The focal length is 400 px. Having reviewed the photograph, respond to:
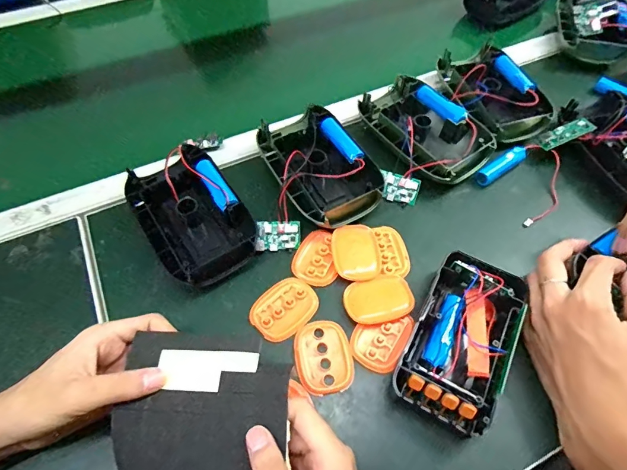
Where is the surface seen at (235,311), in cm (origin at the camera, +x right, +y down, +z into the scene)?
(-7.5, 7.4, 38.8)

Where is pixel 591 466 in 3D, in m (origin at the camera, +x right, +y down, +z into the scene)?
(0.199, 0.166, 0.286)

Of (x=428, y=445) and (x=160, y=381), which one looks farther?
(x=428, y=445)

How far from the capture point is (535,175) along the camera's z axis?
46.4cm

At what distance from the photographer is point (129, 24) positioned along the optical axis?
73.1 cm

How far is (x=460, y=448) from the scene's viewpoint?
0.316 metres

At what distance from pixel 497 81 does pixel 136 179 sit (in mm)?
454

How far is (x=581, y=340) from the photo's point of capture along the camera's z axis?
0.981 ft

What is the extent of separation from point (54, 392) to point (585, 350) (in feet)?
1.234

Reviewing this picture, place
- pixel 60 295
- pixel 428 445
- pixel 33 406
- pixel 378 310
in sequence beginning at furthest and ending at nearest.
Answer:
1. pixel 60 295
2. pixel 378 310
3. pixel 428 445
4. pixel 33 406

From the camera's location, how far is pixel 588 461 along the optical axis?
0.287 metres

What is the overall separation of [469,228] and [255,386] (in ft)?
0.924

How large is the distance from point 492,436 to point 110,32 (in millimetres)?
818

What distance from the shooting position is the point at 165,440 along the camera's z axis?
27.7cm

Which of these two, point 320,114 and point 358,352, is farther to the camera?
point 320,114

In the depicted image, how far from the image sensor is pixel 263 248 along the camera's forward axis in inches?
15.87

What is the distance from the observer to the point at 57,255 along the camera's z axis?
1.326 ft

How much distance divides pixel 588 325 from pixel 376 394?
0.170 meters

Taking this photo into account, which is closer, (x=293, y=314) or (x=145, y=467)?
(x=145, y=467)

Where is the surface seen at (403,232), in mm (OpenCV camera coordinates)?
(96, -3, 428)

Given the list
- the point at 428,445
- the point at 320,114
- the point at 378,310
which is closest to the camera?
the point at 428,445

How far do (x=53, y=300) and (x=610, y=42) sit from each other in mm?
754

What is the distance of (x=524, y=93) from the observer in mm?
491
